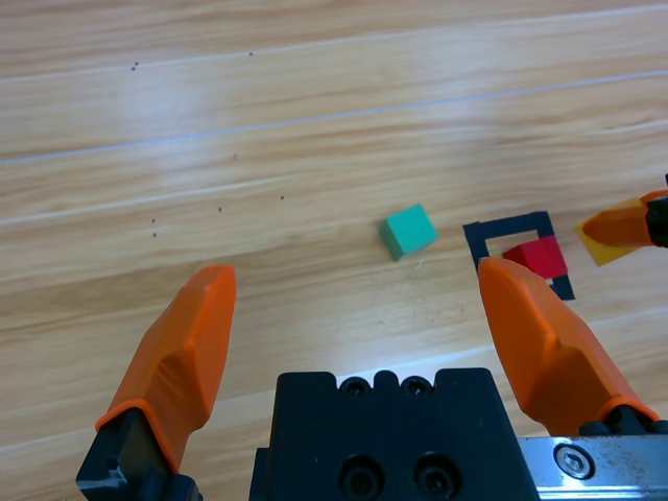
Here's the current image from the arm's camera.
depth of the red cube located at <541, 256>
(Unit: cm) ~41.5 cm
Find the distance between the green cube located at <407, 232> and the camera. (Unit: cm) ~40.3 cm
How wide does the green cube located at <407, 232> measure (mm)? ~49 mm
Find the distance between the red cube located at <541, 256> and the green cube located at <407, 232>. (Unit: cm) ~14.1 cm
